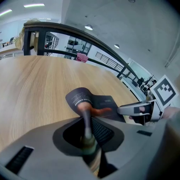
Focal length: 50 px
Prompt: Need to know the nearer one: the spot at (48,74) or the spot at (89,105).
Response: the spot at (89,105)

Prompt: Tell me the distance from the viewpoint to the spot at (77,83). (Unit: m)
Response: 0.209 m

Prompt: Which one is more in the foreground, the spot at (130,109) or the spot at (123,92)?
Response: the spot at (130,109)

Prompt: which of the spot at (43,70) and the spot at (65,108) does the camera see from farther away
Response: the spot at (43,70)

